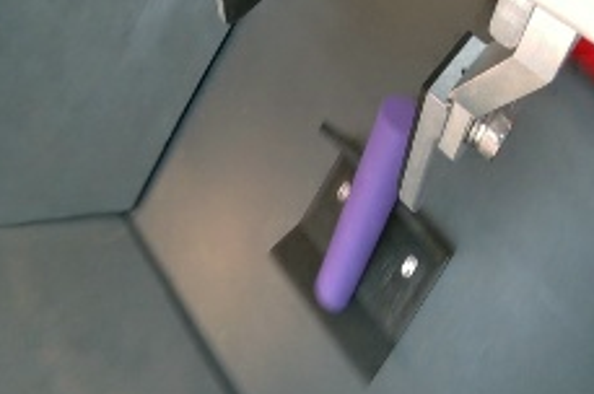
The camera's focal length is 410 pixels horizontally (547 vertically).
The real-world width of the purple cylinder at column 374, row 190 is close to 2.8 centimeters.
